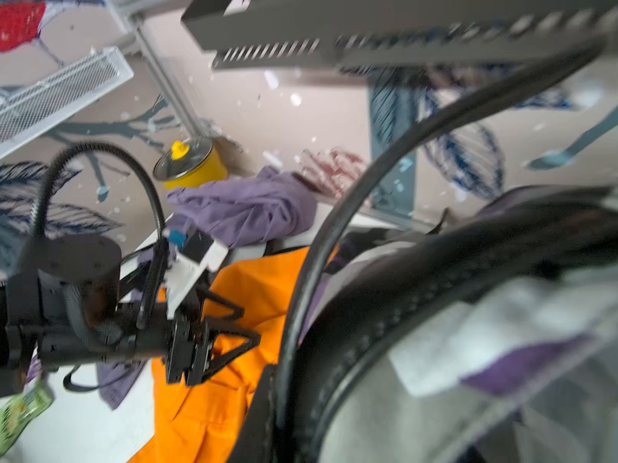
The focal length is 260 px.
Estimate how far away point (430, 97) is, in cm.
37.0
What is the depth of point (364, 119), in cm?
45.5
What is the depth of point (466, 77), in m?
0.329
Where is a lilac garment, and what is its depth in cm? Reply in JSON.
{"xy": [247, 211], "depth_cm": 53.2}
